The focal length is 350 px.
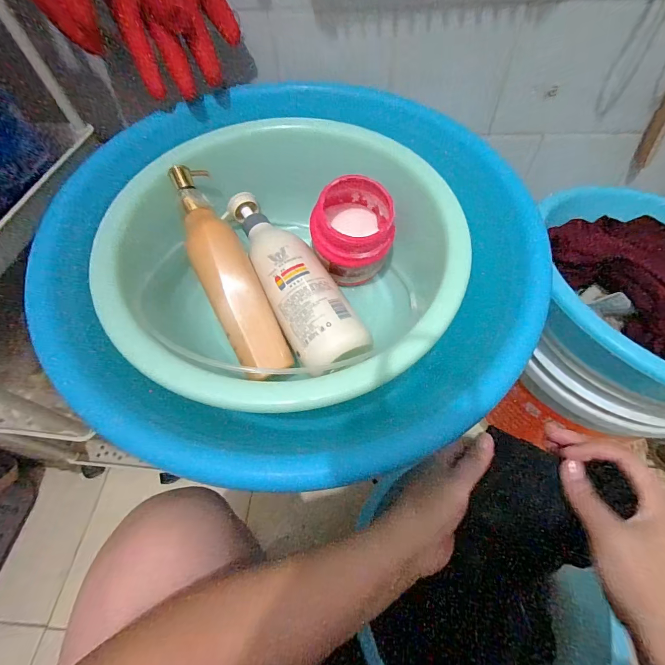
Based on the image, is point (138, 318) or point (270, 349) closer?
point (138, 318)

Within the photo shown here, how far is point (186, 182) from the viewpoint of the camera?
39.2 centimetres

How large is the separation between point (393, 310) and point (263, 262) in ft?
0.57

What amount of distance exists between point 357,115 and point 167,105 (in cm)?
22.3

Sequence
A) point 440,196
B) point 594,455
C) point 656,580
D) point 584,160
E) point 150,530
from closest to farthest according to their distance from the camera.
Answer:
point 656,580
point 594,455
point 150,530
point 440,196
point 584,160

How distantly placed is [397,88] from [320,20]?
0.12 m

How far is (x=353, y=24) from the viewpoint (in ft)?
1.36

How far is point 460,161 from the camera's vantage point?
388mm

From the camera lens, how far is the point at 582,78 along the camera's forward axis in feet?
1.45

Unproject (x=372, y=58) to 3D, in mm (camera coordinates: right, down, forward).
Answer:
(51, -351, 437)

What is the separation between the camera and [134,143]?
1.300ft

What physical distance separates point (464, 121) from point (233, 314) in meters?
0.43

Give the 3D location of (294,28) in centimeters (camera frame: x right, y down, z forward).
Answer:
(-4.6, -37.1, 41.8)

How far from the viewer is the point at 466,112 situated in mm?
484

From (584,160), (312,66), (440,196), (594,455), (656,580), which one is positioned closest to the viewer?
(656,580)

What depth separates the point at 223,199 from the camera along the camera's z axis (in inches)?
18.31

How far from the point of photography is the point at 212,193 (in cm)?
45.3

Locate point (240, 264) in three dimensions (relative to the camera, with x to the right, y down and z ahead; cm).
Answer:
(-9.8, -7.4, 37.7)

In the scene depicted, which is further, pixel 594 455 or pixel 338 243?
pixel 338 243

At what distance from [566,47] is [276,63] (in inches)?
14.24

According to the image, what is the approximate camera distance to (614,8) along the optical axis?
38.2cm

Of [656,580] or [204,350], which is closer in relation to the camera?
[656,580]

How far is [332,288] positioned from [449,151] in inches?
8.24
